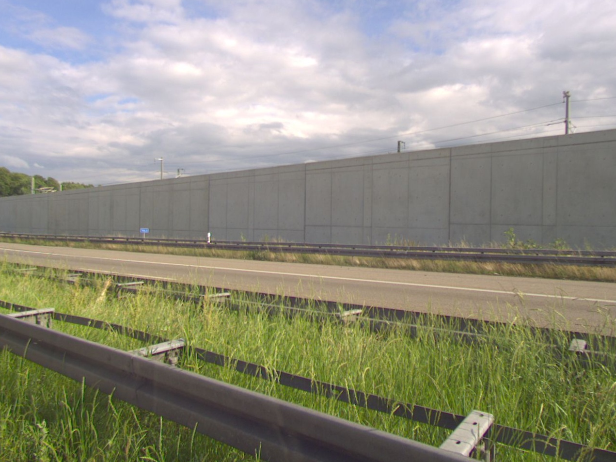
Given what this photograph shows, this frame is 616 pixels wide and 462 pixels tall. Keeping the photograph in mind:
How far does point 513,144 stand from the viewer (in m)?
23.2

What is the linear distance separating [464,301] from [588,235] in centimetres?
1388

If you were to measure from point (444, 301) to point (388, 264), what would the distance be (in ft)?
32.9

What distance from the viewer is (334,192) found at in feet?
99.1

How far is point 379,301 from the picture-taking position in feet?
34.6

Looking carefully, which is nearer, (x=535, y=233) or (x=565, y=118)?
(x=535, y=233)

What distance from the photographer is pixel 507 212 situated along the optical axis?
23.5 metres

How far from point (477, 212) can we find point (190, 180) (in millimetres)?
24001

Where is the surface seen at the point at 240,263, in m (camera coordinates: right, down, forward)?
(-3.27, 1.54, 23.39)

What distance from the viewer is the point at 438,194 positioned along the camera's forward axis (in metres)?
25.7

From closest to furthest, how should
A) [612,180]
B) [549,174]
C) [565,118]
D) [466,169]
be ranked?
1. [612,180]
2. [549,174]
3. [466,169]
4. [565,118]

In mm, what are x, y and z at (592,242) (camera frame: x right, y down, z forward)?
(12437, 500, 21143)

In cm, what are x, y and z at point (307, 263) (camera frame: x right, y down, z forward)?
(-1, 151, 2333)

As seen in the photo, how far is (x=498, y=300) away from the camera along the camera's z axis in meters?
10.7

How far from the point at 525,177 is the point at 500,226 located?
258cm

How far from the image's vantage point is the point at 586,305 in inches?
394

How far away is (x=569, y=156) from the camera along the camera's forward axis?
2171 cm

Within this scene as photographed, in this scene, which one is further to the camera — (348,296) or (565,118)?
(565,118)

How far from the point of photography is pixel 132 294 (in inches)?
266

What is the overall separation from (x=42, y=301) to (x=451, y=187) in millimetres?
21802

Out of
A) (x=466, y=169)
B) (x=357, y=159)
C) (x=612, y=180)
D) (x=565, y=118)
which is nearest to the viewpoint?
(x=612, y=180)

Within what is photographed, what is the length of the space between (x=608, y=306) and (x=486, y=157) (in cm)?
1517

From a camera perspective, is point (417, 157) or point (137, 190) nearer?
point (417, 157)
